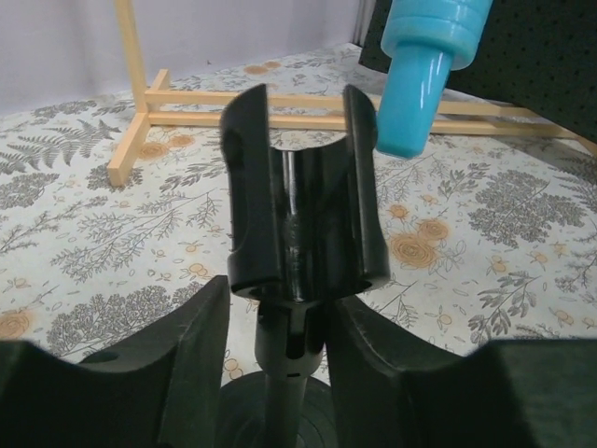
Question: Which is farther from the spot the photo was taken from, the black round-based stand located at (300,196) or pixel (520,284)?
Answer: Pixel (520,284) is farther.

